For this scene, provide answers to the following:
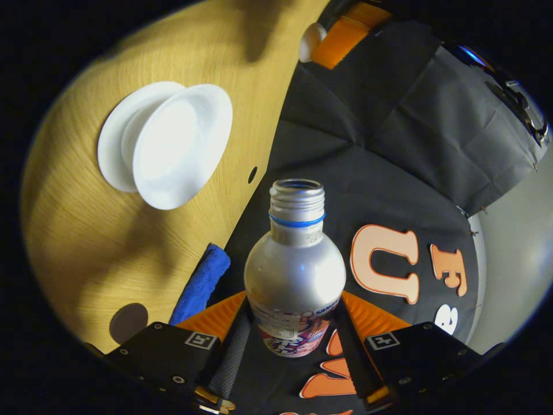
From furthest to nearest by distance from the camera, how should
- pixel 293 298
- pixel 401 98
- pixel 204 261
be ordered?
1. pixel 401 98
2. pixel 204 261
3. pixel 293 298

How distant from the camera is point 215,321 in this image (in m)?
0.09

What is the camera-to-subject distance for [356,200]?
61.6 cm

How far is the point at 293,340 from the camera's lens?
9.3 cm

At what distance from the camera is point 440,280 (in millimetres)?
472

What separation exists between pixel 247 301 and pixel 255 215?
0.43m

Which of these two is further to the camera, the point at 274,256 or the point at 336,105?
the point at 336,105

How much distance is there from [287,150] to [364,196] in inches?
14.16

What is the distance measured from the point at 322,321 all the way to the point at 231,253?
1.417ft

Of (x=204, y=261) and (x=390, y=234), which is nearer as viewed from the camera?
(x=204, y=261)

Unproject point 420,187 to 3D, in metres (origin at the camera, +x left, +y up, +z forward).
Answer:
(-0.713, 0.121, 0.720)

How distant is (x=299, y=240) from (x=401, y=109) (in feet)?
2.61

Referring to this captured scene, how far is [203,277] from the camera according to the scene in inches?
11.58

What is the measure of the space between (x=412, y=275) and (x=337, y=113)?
74.3cm

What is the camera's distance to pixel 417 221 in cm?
62.6

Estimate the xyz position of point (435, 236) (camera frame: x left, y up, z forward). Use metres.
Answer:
(-0.718, -0.146, 0.601)

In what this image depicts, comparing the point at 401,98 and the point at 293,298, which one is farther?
the point at 401,98

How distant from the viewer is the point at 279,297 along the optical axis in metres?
0.08

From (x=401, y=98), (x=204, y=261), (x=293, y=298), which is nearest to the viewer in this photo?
(x=293, y=298)

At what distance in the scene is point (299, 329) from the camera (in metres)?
0.09

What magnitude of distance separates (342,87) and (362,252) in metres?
0.68

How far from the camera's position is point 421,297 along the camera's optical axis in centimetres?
42.1

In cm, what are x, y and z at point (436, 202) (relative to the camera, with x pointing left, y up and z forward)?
(-84.2, 4.1, 71.3)
